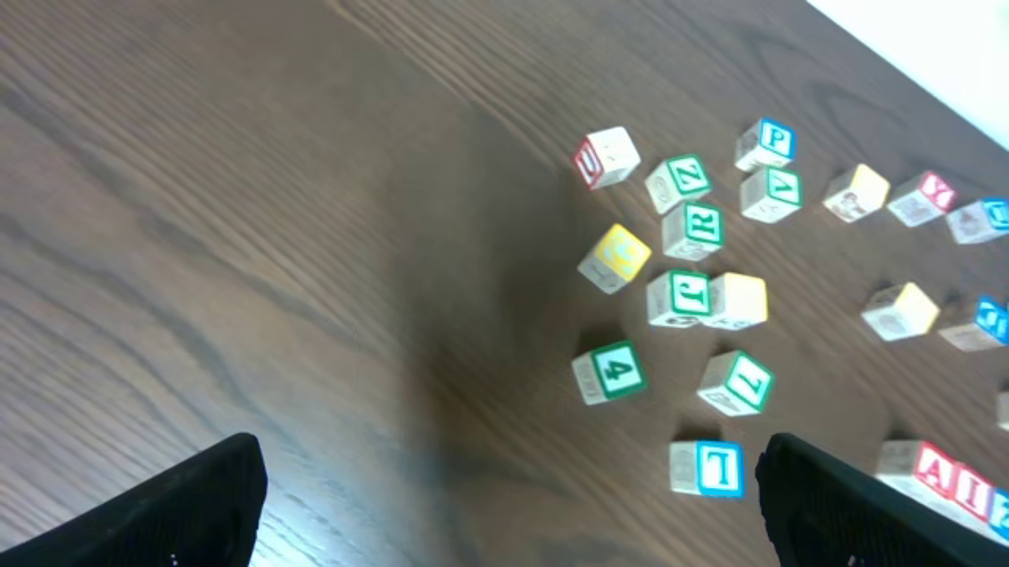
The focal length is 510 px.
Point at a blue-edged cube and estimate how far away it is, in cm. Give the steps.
Position in the image: (765, 144)
Endpoints: (760, 119), (768, 164)
Size in pixels = √((768 - 760)² + (164 - 119)²) = 46 px
Physical size ≈ 3.6 cm
Depth = focal length · physical size / size in pixels = 510 · 3.6 / 46 = 39.9 cm
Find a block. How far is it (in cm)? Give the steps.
Position in the image: (607, 158)
Endpoints: (576, 167), (635, 148)
Size in pixels = √((635 - 576)² + (167 - 148)²) = 62 px
Physical size ≈ 4.3 cm
Depth = focal length · physical size / size in pixels = 510 · 4.3 / 62 = 35.4 cm
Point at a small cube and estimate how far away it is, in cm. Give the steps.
Position in the image: (607, 367)
Endpoints: (577, 383), (639, 363)
Size in pixels = √((639 - 577)² + (383 - 363)²) = 65 px
Physical size ≈ 4.0 cm
Depth = focal length · physical size / size in pixels = 510 · 4.0 / 65 = 31.4 cm
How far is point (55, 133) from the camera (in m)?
0.299
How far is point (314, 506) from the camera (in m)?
0.273
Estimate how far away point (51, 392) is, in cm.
26.0
